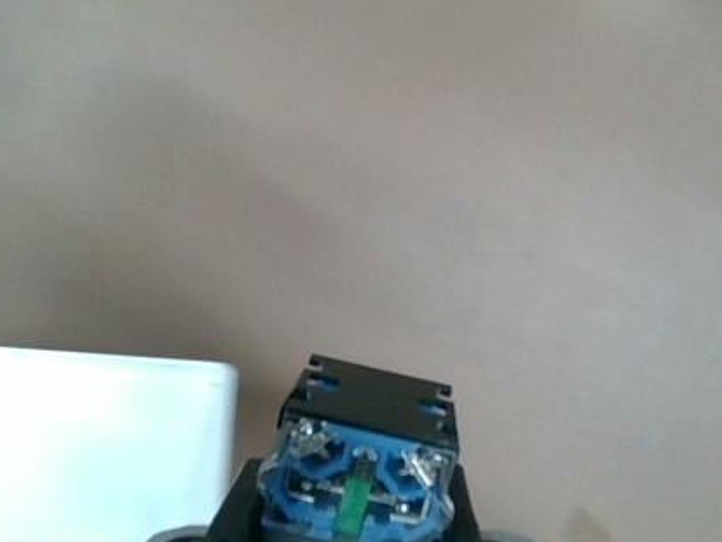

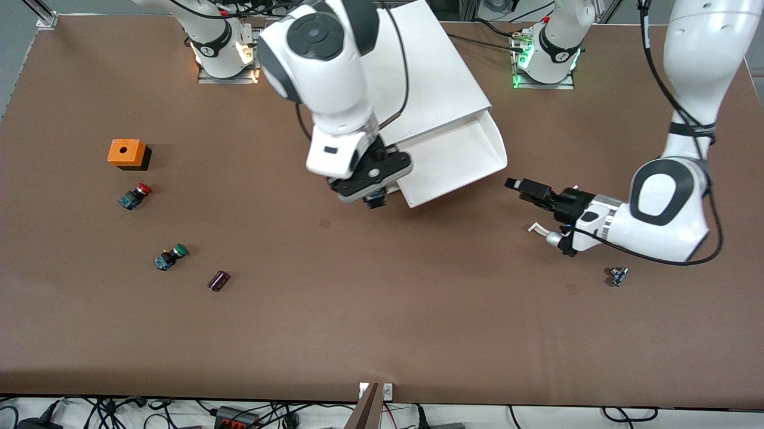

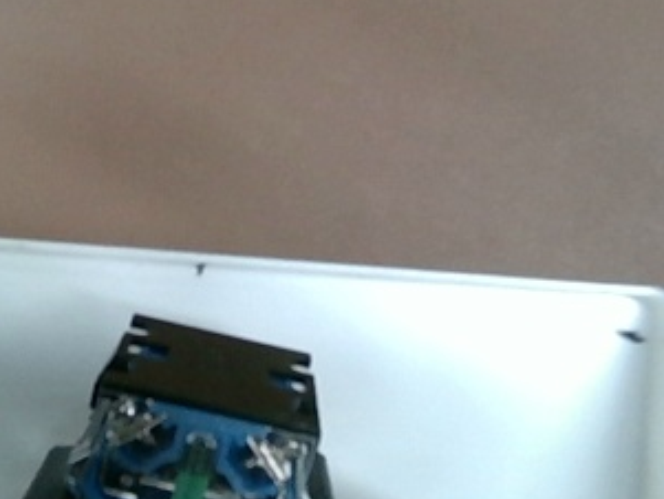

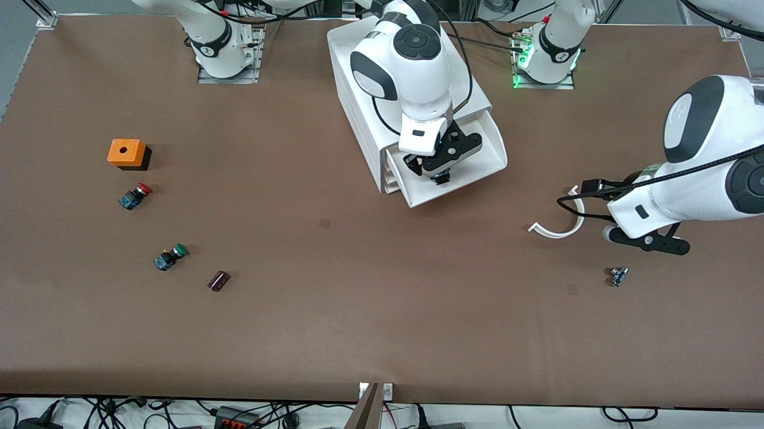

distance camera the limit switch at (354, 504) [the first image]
127 mm
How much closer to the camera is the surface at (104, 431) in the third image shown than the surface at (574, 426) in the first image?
347 mm
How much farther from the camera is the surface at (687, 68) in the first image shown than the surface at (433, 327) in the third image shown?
316 mm
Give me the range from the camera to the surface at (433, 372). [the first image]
494 mm
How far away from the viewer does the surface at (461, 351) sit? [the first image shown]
492 mm
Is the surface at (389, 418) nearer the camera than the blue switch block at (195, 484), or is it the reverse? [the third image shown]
the blue switch block at (195, 484)
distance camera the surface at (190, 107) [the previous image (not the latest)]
401 mm
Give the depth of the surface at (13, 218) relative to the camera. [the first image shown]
544 mm
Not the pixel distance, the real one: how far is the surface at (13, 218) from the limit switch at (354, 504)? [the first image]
506 mm
